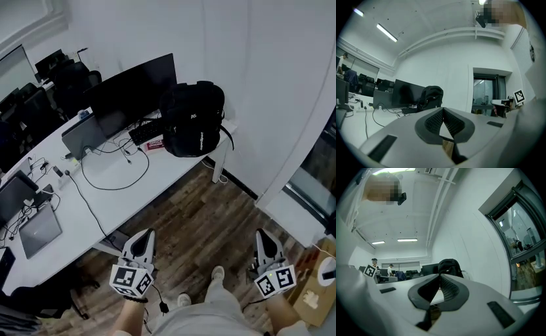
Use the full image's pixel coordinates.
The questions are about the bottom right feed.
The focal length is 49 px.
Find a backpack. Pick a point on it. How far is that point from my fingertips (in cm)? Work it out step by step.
Where the fingertips would meet: pixel (437, 274), depth: about 10.7 cm
Backpack: pixel (449, 266), depth: about 61.6 cm
Ahead = object depth - fingertip depth = 61.6 - 10.7 = 50.9 cm
Right of the fingertips: about 11.4 cm
Down from the fingertips: about 15.2 cm
Straight-line distance = sqrt(ahead^2 + right^2 + down^2) = sqrt(50.9^2 + 11.4^2 + 15.2^2) = 54.3 cm
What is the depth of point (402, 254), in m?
3.222
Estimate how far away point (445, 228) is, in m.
1.682
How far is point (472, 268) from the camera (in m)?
0.759
